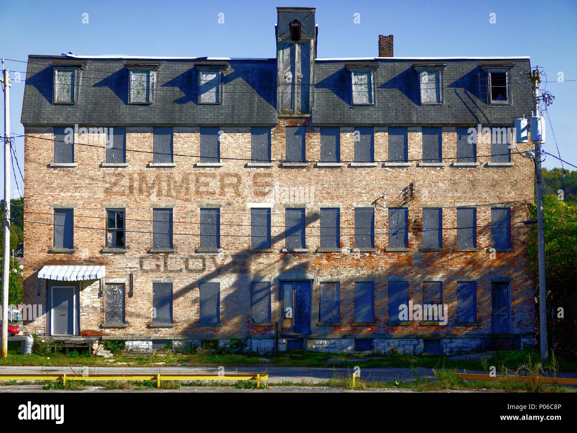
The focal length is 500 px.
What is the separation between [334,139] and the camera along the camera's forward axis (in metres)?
24.4

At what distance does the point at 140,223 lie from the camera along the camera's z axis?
23859mm

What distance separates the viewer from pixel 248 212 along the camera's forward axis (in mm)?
24051

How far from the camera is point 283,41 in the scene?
81.2ft

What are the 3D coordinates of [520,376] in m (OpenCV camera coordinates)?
(7.20, 4.95, 15.65)

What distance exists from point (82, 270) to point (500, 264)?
64.0ft

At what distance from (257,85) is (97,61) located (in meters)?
7.98

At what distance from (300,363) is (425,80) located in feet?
48.5

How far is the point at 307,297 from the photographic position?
2389 cm

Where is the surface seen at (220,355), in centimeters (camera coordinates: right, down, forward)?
(-304, 623, 2262)

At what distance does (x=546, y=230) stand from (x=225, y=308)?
15.2 meters

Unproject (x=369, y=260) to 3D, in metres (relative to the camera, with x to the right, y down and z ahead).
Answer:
(3.85, 2.10, 24.01)

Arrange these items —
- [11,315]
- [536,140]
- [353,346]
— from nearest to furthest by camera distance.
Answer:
1. [536,140]
2. [353,346]
3. [11,315]

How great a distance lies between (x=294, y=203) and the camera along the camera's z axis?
79.0ft

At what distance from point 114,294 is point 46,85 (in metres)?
10.6

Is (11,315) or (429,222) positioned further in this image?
(11,315)

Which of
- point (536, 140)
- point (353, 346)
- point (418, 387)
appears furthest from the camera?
point (353, 346)

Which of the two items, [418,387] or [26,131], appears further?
[26,131]

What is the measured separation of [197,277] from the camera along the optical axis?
23.7 metres

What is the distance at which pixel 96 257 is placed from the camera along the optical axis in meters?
23.6

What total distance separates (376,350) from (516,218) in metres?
9.17

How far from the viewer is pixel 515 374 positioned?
16499 mm

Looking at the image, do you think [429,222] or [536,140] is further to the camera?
[429,222]
